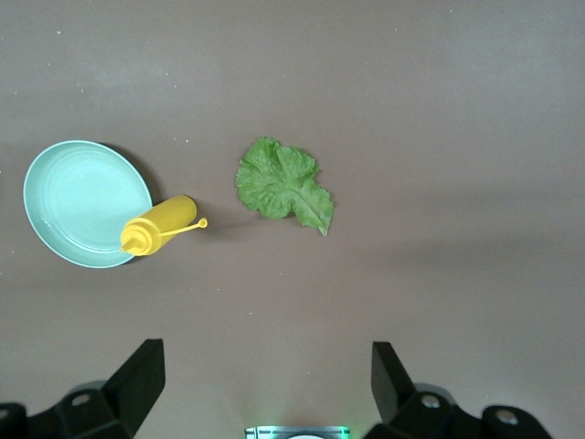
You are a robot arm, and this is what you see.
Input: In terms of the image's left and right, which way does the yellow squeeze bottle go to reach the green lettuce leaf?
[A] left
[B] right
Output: [B]
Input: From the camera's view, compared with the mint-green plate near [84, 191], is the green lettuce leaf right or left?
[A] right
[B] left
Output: [A]
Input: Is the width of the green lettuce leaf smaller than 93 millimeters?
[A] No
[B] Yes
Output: [A]
